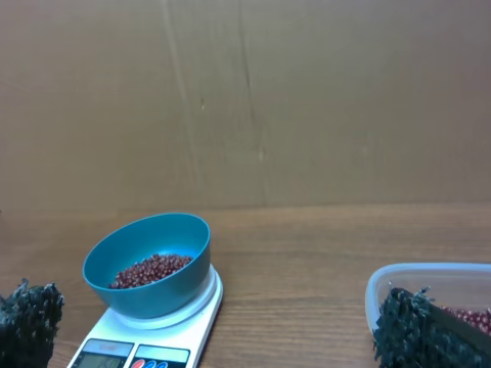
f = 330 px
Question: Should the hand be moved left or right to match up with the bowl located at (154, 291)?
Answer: left

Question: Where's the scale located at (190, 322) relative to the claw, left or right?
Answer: left

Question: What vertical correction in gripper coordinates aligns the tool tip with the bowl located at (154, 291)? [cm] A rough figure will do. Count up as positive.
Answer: -19

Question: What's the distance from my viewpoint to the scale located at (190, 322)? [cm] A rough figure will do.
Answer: 40

